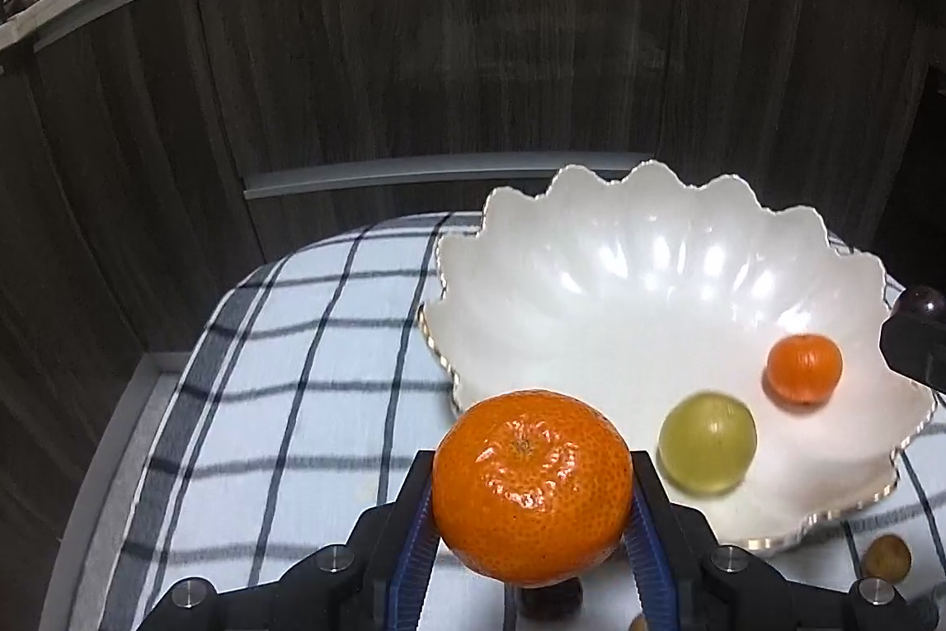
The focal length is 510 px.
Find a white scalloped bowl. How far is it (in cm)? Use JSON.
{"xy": [640, 293], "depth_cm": 34.6}
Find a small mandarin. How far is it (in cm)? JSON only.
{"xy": [805, 364], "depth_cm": 25.2}
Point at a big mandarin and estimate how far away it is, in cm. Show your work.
Position in the image: (529, 472)
Edges: (432, 488), (632, 488)
Apparent size = 632 - 432 = 200 px
Real size ≈ 4.0 cm
Depth = focal length × real size / apparent size = 510 × 4.0 / 200 = 10.2 cm
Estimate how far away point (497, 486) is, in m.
0.093
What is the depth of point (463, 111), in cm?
58.8
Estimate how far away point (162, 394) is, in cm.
85.2
